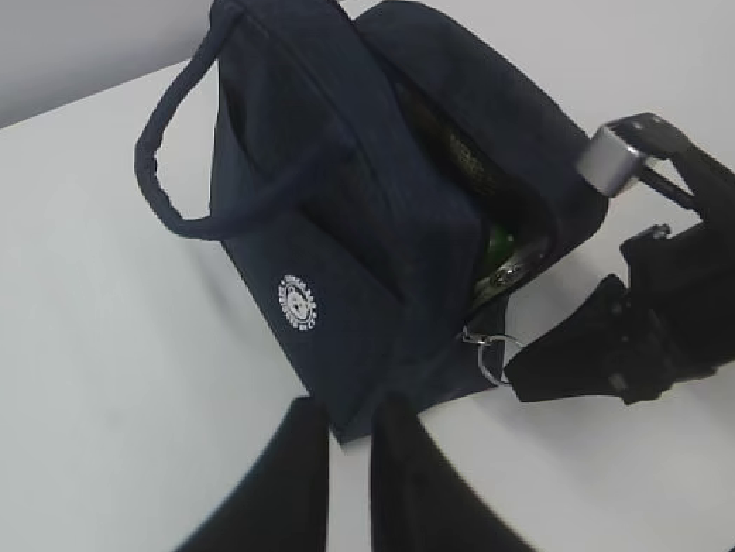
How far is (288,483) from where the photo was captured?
8.8 centimetres

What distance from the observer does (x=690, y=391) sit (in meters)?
0.456

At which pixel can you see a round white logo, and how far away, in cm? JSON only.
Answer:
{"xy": [298, 302], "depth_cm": 38.9}

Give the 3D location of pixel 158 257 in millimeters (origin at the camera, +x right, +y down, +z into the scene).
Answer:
(-154, -14, 507)

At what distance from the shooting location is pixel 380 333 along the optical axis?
0.347 m

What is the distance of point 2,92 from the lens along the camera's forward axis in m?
0.599

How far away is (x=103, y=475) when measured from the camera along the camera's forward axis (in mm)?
416

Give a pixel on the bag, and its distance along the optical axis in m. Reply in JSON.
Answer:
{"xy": [339, 229], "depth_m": 0.334}

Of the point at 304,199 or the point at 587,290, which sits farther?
the point at 587,290

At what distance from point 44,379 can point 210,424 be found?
11.7 cm

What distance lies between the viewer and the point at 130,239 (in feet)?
1.694

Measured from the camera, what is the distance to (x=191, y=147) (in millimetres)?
573

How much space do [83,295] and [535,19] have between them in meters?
0.486

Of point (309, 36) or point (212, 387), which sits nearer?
point (309, 36)

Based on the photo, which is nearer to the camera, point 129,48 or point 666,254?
point 666,254

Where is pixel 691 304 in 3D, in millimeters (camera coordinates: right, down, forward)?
(140, 12, 309)

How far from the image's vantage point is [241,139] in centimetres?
38.6
